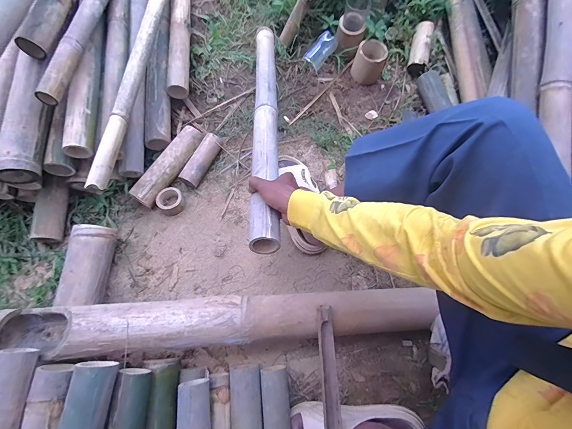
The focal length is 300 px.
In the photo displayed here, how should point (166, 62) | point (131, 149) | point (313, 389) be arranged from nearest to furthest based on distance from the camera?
point (313, 389), point (131, 149), point (166, 62)

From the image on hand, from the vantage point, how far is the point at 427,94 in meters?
0.831

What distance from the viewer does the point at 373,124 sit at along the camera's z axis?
85.0 centimetres

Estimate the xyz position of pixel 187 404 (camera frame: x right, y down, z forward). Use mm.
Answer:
(-173, 333, 521)

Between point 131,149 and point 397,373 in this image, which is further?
point 131,149

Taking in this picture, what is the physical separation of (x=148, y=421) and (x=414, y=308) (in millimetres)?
530

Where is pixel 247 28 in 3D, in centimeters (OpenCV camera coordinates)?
(-11.8, -57.5, 91.9)

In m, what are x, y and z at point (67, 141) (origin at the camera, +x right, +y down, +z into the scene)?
(-0.474, -0.159, 0.643)

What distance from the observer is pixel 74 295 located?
23.47 inches

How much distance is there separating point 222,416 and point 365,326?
1.059 ft

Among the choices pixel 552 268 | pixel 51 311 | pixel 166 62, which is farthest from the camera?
pixel 166 62

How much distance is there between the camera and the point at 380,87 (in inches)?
35.09

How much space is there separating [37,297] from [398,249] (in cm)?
75.2

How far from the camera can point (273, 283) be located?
0.689m

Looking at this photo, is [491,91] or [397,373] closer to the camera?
[397,373]

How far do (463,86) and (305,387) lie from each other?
34.60 inches

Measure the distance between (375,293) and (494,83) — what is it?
2.085ft

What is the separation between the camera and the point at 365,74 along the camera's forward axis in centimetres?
86.7

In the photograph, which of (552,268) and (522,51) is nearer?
(552,268)

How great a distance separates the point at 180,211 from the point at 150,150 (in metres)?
0.191

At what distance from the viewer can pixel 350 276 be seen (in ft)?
2.290

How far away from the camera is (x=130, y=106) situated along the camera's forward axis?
2.224ft

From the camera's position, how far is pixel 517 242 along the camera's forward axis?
241 mm
